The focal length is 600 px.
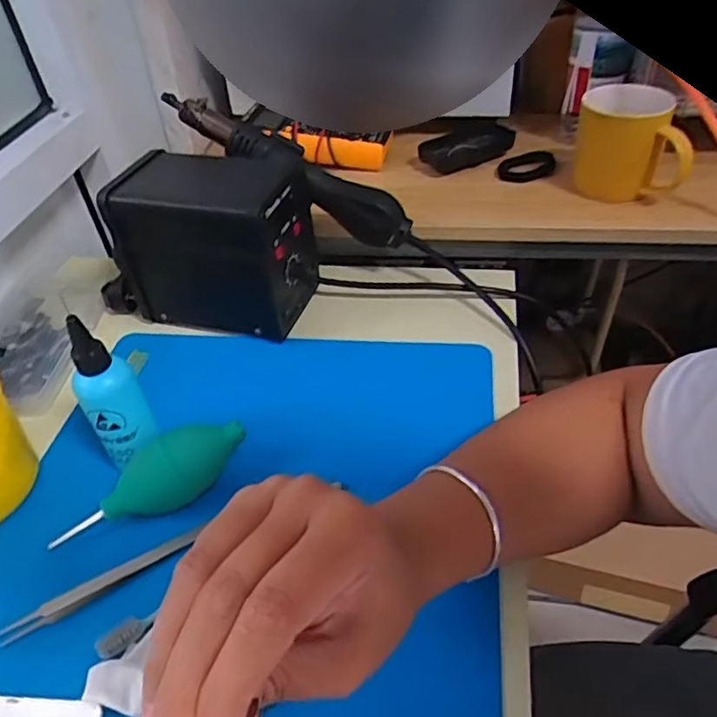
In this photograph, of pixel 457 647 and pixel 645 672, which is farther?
pixel 645 672

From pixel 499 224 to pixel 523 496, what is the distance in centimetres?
34.6

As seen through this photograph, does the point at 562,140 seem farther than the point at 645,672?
Yes

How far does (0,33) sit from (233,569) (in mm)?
654

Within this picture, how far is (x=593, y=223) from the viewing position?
1.938 ft

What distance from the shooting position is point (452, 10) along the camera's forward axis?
0.54 meters

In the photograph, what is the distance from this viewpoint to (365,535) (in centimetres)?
22.2

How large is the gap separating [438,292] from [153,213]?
26.6cm

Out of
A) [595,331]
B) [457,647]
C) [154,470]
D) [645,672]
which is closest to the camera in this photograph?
[457,647]

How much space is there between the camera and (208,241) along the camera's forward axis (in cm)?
50.8

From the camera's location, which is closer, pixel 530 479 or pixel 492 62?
pixel 530 479

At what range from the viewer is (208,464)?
409mm

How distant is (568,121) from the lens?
2.316 ft

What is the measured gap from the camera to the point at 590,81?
65.4 cm

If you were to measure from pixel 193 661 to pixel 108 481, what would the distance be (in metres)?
0.29

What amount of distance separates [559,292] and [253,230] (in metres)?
0.76

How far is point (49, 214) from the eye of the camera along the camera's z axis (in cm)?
71.3

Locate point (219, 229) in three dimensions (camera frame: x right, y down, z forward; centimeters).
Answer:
(-11.4, -10.5, 49.2)

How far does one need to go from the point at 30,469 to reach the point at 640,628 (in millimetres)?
995

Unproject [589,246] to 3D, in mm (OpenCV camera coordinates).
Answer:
(230, -111, 598)

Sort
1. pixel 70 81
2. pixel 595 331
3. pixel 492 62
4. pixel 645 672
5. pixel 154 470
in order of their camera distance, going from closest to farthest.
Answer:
pixel 154 470
pixel 645 672
pixel 70 81
pixel 492 62
pixel 595 331

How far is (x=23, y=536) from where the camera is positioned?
0.42 metres

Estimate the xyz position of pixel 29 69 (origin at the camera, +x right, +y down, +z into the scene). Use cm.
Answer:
(-34.7, -30.5, 63.6)
